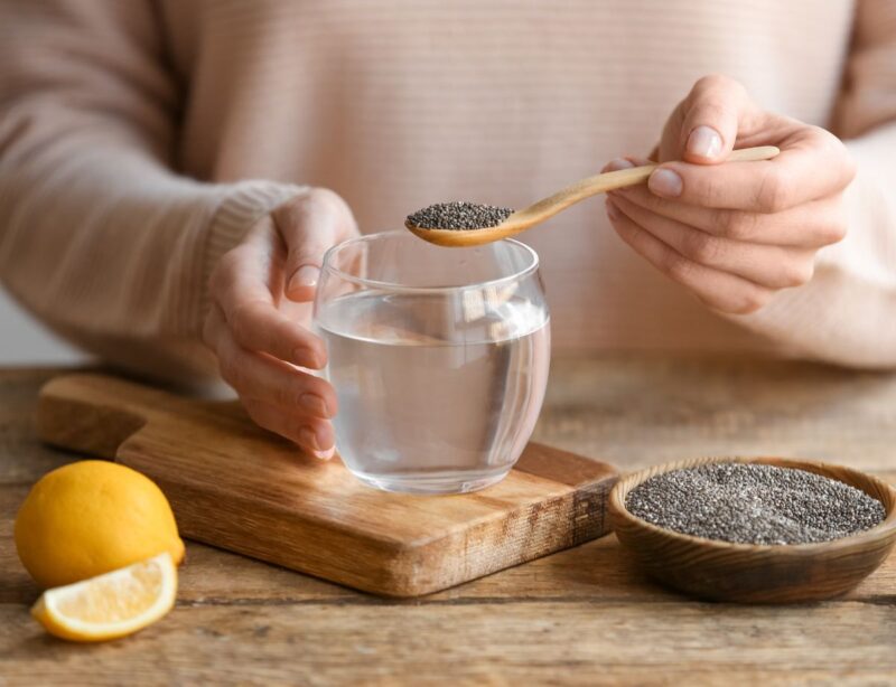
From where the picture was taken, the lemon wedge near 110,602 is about 26.7 in away.
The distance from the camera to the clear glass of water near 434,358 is 27.9 in.
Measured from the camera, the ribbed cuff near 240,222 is 34.8 in away.
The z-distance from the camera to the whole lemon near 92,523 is 27.4 in.
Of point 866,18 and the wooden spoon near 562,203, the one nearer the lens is the wooden spoon near 562,203.
